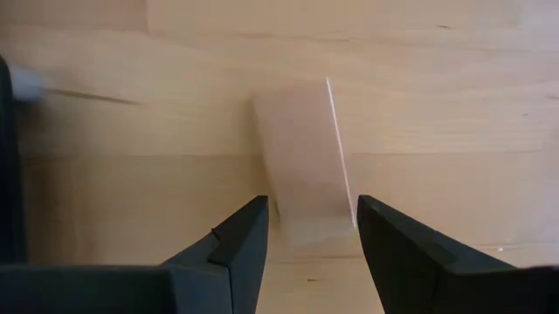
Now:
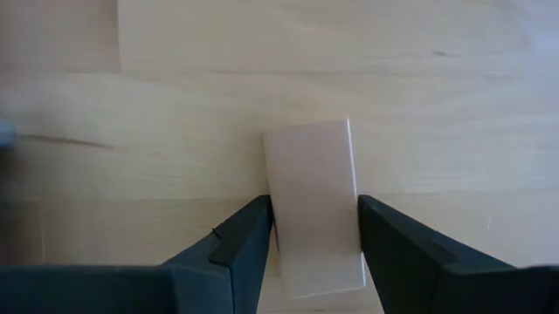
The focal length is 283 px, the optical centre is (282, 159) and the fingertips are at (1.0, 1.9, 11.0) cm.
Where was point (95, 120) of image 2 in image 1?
[120, 78]
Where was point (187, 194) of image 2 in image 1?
[196, 150]
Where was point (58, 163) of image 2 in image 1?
[86, 118]
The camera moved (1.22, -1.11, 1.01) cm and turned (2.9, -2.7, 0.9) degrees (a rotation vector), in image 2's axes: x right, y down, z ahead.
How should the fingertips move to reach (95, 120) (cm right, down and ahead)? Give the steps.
In image 1: (120, 78)
Lens distortion: small
With the camera's turn undone = (120, 78) rotated by (-2.9, 2.7, -0.9) degrees = (138, 97)
Parallax in x = 138 − 95 = 43 px
Pixels from centre = 138 − 282 = -144 px
Depth = (focal length × move right − pixels from centre × move ahead) / parallax = (283 × 1.22 − (-144) × 1.01) / 43 = (345.26 − (-145.44)) / 43 = 490.7 / 43 = 11.4 cm
Right of the camera = (x − centre x) × depth / focal length = (95 − 282) × 11.4 / 283 = -7.5 cm
Down from the camera = (y − centre y) × depth / focal length = (120 − 159) × 11.4 / 283 = -1.6 cm
Offset = (right, down, depth) − fingertips = (-7.5, -1.6, 11.4) − (1.0, 1.9, 11.0) = (-8.5, -3.5, 0.4) cm
If I closed now, would that point be between the fingertips? no
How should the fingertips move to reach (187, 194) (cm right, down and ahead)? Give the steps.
In image 1: (196, 150)
Lens distortion: small
With the camera's turn undone = (196, 150) rotated by (-2.9, 2.7, -0.9) degrees = (210, 166)
Parallax in y = 166 − 194 = -28 px
Pixels from centre = 166 − 159 = 7 px
Depth = (focal length × move down − pixels from centre × move ahead) / parallax = (283 × (-1.11) − 7 × 1.01) / (-28) = (-314.13 − 7.07) / (-28) = -321.2 / (-28) = 11.5 cm
Right of the camera = (x − centre x) × depth / focal length = (187 − 282) × 11.5 / 283 = -3.9 cm
Down from the camera = (y − centre y) × depth / focal length = (194 − 159) × 11.5 / 283 = 1.4 cm
Offset = (right, down, depth) − fingertips = (-3.9, 1.4, 11.5) − (1.0, 1.9, 11.0) = (-4.9, -0.5, 0.5) cm
If I closed now, would that point be between the fingertips? maybe
